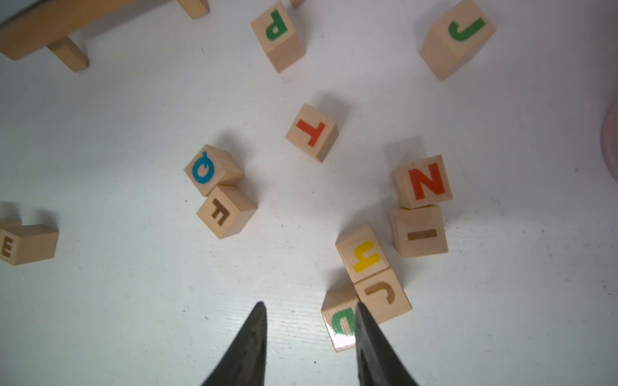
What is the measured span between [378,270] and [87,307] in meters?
0.312

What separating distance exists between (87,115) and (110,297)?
19.1 centimetres

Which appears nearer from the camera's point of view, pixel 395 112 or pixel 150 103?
pixel 395 112

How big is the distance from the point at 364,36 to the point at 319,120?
3.48 inches

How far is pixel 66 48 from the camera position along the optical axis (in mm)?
222

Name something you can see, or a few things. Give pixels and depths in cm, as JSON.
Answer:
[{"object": "yellow letter", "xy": [364, 255], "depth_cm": 15.3}]

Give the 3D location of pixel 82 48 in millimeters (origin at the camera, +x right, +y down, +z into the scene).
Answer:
(-263, -154, 249)

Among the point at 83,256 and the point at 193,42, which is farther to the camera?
the point at 83,256

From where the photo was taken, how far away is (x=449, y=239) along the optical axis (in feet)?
0.555

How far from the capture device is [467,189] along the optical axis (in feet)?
0.550

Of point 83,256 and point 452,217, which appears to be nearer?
point 452,217

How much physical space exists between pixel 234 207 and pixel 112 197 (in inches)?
6.58

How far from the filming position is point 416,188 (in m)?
0.148

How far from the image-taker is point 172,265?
217 millimetres

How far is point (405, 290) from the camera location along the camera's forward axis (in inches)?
6.86

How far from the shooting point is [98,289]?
23.5cm

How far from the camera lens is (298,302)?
191 millimetres

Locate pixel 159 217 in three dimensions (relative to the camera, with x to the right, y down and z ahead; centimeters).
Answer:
(-15.6, 2.5, 22.2)
